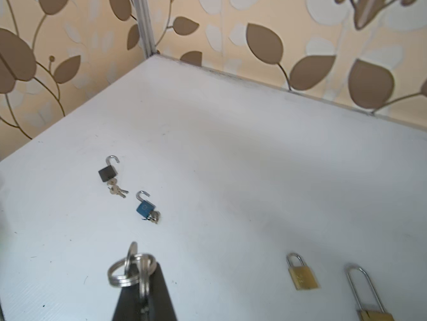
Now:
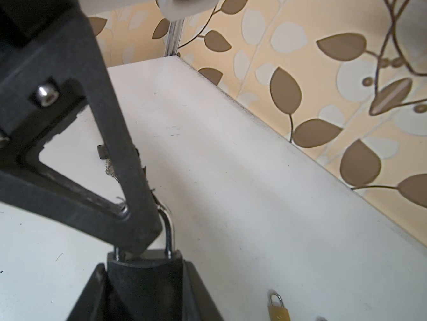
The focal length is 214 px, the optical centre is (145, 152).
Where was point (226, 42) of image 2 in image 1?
[192, 22]
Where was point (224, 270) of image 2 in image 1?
[236, 247]
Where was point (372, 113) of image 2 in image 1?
[358, 27]
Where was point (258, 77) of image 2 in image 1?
[233, 41]
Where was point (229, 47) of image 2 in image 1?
[197, 25]
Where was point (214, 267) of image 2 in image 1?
[225, 247]
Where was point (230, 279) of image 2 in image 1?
[244, 253]
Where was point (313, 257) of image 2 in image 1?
[332, 204]
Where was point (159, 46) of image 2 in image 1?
[137, 53]
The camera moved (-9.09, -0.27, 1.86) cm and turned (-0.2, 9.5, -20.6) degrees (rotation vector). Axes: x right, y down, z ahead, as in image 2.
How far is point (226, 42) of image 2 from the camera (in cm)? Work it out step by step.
In image 1: (192, 22)
Lens distortion: small, but non-square pixels can throw off triangulation
Depth by eye ≈ 65.5 cm
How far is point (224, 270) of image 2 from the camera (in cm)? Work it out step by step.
In image 1: (236, 247)
Lens distortion: small, but non-square pixels can throw off triangulation
Depth by eye ≈ 32.4 cm
